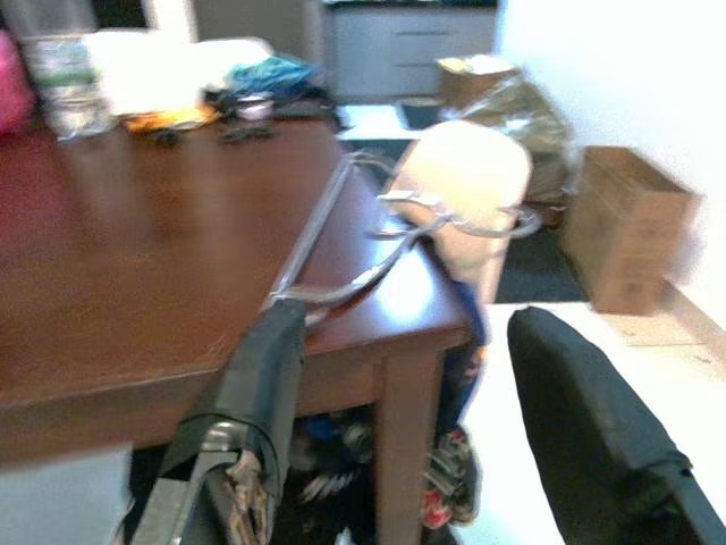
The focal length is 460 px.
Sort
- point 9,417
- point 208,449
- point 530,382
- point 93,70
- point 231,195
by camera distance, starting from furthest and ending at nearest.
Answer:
point 93,70, point 231,195, point 9,417, point 530,382, point 208,449

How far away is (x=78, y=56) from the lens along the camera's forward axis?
633mm

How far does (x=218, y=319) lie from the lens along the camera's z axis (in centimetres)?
29.5

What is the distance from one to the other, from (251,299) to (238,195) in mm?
190

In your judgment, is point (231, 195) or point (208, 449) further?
point (231, 195)

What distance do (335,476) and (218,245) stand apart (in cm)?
25.8

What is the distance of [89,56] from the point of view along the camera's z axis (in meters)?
0.638

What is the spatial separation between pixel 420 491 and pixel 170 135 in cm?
55.0

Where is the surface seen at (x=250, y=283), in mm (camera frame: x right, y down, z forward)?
(-82, 12, 331)

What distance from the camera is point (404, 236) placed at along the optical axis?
1.284 feet

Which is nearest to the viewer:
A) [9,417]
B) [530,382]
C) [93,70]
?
[530,382]

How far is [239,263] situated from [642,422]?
317 millimetres

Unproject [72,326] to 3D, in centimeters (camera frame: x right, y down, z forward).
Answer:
(-18.4, 3.7, 28.6)

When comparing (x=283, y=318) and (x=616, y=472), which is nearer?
(x=616, y=472)

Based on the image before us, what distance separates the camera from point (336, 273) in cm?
34.5

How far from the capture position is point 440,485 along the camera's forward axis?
0.475 metres

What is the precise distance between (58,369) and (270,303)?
0.125 meters

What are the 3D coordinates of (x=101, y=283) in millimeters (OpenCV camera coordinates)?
(-189, 12, 328)

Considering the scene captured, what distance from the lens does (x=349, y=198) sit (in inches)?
18.46

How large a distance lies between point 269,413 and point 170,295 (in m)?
0.272

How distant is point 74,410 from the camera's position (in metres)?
0.250

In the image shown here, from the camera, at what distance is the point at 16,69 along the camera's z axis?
25.55 inches

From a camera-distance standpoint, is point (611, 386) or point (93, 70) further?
point (93, 70)
